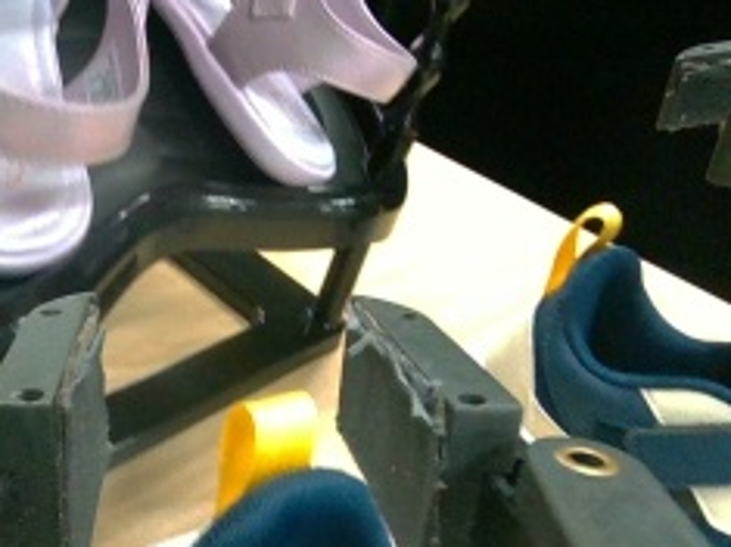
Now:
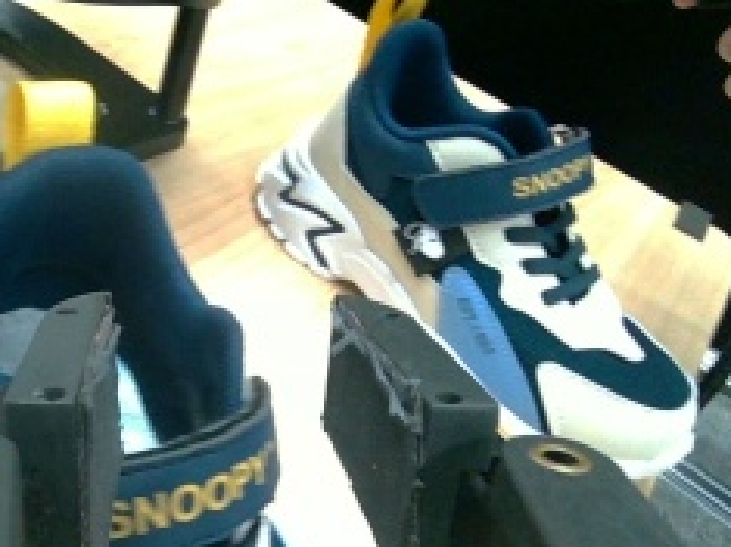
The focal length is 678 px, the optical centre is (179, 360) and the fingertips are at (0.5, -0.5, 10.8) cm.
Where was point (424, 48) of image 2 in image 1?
[623, 279]
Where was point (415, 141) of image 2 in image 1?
[625, 388]
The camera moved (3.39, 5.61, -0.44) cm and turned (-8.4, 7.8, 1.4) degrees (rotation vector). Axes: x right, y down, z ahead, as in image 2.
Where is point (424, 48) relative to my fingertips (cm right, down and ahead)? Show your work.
Same point in image 1: (623, 279)
Lens distortion: small
Corrected for the turn = (623, 279) rotated by (8.4, -7.8, -1.4) degrees = (508, 176)
Parallax in y = 176 - 48 = 128 px
Pixels from centre = 176 - 360 = -184 px
Depth = (focal length * move down - pixels from centre * move ahead) / parallax = (678 * 5.61 - (-184) * (-0.44)) / 128 = (3803.58 - 80.96) / 128 = 3722.62 / 128 = 29.1 cm
Right of the camera ~ 10.6 cm
Down from the camera ~ -13.6 cm
From the fingertips = (right, down, depth) - fingertips = (10.6, -13.6, 29.1) - (0.5, -0.5, 10.8) = (10.1, -13.1, 18.3) cm
Between the fingers? no
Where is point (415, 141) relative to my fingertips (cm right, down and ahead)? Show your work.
Same point in image 1: (625, 388)
Lens distortion: small
Corrected for the turn = (625, 388) rotated by (8.4, -7.8, -1.4) degrees = (504, 281)
Parallax in y = 281 - 141 = 140 px
Pixels from centre = 281 - 360 = -79 px
Depth = (focal length * move down - pixels from centre * move ahead) / parallax = (678 * 5.61 - (-79) * (-0.44)) / 140 = (3803.58 - 34.76) / 140 = 3768.82 / 140 = 26.9 cm
Right of the camera = (x - centre x) * depth / focal length = (415 - 179) * 26.9 / 678 = 9.4 cm
Down from the camera = (y - centre y) * depth / focal length = (141 - 360) * 26.9 / 678 = -8.7 cm
From the fingertips = (right, down, depth) - fingertips = (9.4, -8.7, 26.9) - (0.5, -0.5, 10.8) = (8.9, -8.2, 16.1) cm
Between the fingers? no
